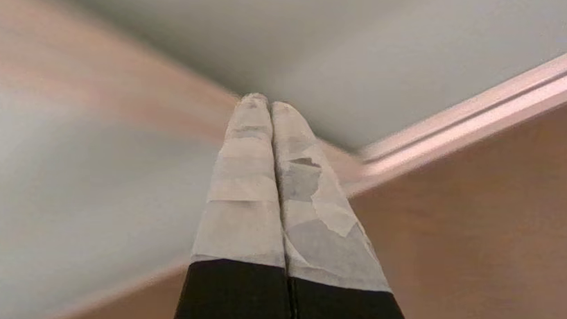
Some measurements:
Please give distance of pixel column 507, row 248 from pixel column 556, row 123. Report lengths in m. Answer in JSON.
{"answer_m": 0.207}
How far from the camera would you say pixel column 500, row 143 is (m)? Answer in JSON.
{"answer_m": 0.754}
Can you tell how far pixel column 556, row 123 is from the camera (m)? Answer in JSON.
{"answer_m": 0.740}
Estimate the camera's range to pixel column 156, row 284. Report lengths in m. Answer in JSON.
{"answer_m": 0.887}
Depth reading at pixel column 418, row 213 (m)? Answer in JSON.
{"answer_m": 0.774}
